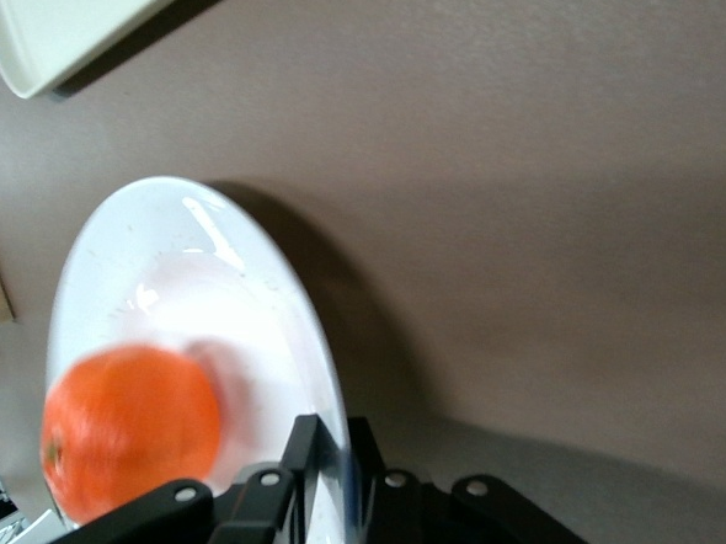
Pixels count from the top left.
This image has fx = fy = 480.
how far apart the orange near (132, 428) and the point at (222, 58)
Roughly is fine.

I'd say 15 cm.

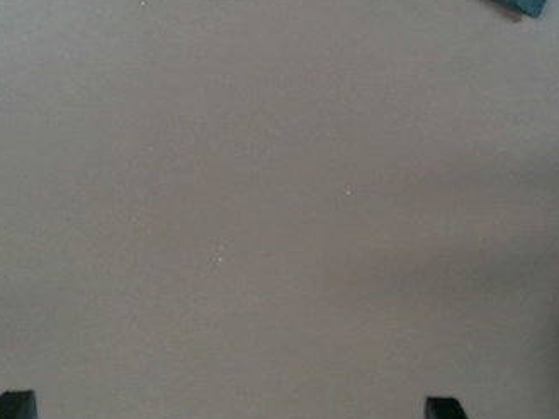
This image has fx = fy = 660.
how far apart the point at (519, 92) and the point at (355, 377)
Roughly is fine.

I'd say 28 cm.

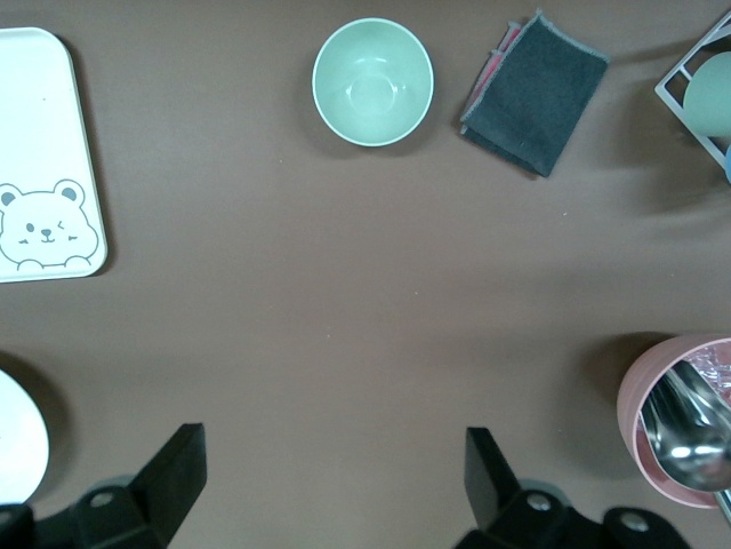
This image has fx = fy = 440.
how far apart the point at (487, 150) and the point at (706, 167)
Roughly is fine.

I'd say 26 cm.

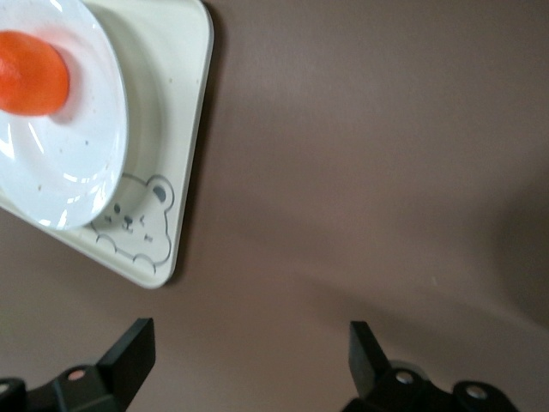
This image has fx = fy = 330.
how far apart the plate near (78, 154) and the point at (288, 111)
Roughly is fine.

I'd say 24 cm.

